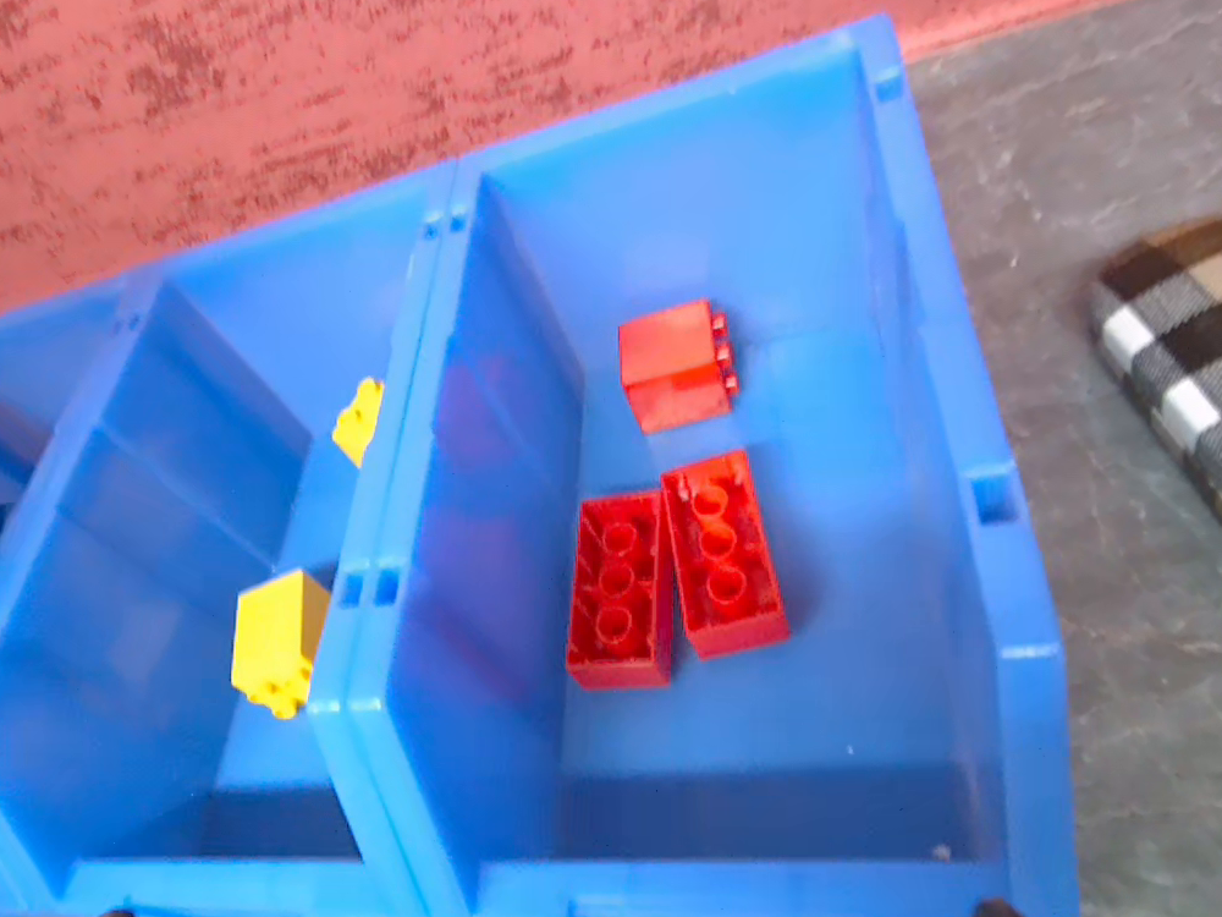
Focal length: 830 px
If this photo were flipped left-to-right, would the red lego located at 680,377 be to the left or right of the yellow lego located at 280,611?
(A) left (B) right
A
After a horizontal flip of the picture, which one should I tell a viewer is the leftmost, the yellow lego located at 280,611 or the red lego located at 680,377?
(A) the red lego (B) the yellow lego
A
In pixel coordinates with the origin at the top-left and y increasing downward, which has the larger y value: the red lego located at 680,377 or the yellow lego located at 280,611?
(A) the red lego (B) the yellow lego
B
